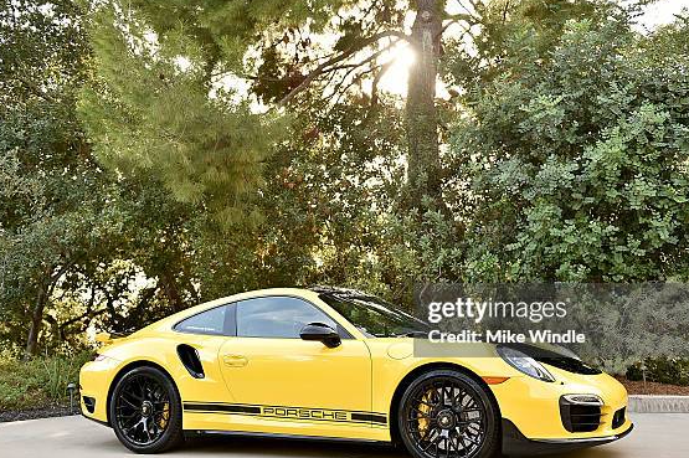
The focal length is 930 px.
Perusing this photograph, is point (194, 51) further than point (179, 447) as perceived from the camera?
Yes

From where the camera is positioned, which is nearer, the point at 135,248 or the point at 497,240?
the point at 497,240

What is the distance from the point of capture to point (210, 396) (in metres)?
7.29

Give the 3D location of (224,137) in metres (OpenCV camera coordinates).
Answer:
(-1.60, -1.22, 12.32)

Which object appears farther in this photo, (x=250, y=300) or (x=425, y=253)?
(x=425, y=253)

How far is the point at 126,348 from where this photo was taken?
7716 mm

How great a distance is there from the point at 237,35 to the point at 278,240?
301cm

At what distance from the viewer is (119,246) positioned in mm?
14618

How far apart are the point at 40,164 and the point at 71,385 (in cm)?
611

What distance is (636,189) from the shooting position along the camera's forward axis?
34.8ft

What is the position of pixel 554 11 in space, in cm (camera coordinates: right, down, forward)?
(304, -315, 1347)

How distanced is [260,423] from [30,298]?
30.3 feet

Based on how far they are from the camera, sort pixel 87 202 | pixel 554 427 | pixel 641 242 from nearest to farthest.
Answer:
pixel 554 427, pixel 641 242, pixel 87 202

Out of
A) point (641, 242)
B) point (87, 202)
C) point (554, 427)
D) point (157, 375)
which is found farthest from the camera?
point (87, 202)

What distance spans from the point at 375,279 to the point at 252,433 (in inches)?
238

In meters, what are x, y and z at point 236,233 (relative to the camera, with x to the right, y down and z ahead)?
(-1.58, 0.07, 13.55)

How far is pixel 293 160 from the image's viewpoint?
1355 centimetres

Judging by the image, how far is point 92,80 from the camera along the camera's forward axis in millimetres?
15304

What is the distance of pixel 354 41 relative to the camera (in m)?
15.5

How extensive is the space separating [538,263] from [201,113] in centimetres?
469

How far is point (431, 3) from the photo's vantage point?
14.3 meters

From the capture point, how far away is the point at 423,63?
14.2 metres

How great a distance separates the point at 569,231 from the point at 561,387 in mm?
4807
